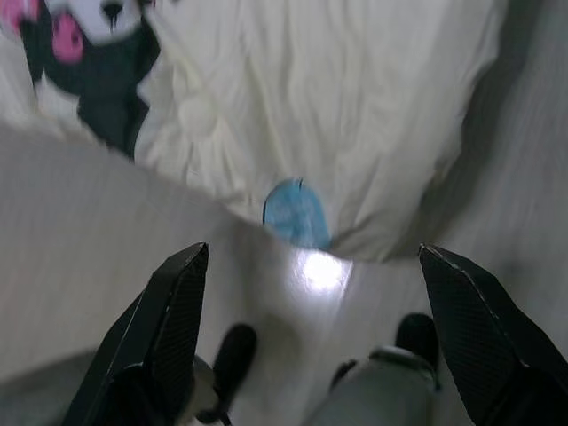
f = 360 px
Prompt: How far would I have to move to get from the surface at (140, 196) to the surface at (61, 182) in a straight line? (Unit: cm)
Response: 24.9

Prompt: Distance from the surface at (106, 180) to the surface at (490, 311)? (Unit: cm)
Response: 97.2

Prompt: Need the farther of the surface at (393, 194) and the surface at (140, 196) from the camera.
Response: surface at (140, 196)

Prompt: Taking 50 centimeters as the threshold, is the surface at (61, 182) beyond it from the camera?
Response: yes

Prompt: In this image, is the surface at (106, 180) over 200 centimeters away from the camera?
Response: no

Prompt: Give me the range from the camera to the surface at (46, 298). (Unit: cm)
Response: 92.7

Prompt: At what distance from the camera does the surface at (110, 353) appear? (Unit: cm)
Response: 6.8

